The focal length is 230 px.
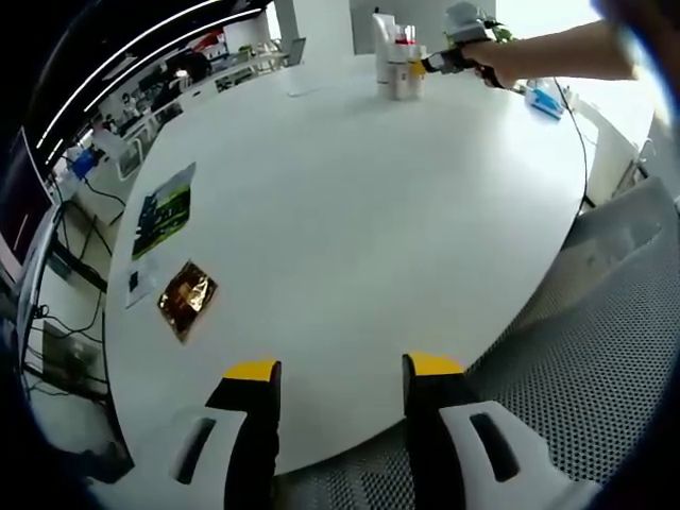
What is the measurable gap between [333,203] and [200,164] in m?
0.265

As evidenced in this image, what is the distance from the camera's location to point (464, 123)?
0.295m

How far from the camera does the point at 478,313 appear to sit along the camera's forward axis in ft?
0.453

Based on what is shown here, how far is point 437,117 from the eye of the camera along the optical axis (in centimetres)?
30.6

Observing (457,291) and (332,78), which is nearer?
(457,291)

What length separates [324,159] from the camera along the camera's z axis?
0.248m

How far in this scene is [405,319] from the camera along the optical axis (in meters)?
0.144

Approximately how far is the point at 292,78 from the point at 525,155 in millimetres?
712

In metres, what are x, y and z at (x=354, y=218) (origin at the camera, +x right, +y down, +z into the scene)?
(0.009, -0.032, 0.195)

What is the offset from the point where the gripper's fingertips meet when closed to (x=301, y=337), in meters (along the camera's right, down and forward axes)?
(-0.027, 0.005, 0.019)

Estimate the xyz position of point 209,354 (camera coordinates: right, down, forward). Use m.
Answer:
(-0.103, 0.076, 0.139)

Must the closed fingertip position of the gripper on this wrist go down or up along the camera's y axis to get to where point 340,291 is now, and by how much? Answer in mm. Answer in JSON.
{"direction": "up", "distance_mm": 24}

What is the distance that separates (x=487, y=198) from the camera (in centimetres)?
19.7

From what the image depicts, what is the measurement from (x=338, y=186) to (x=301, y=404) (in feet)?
0.634

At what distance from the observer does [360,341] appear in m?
0.139

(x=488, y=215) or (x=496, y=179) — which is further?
(x=496, y=179)

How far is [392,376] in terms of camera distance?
0.408 feet

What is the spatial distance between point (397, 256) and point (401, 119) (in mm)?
256

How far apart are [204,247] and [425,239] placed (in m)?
0.208

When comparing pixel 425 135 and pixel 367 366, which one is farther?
pixel 425 135

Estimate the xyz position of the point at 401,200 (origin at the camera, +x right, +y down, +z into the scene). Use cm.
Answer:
(5.3, -5.1, 20.2)

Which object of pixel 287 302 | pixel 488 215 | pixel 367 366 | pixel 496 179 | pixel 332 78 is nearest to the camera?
pixel 367 366

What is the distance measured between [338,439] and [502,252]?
19.2 centimetres

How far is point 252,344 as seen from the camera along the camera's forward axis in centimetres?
14.2

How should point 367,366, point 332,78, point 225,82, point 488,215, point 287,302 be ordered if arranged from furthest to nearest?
point 225,82 > point 332,78 > point 488,215 > point 287,302 > point 367,366

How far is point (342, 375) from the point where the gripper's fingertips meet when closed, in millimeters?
26

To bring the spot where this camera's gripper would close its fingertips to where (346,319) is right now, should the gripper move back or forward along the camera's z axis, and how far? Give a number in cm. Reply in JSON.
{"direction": "forward", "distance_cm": 2.4}
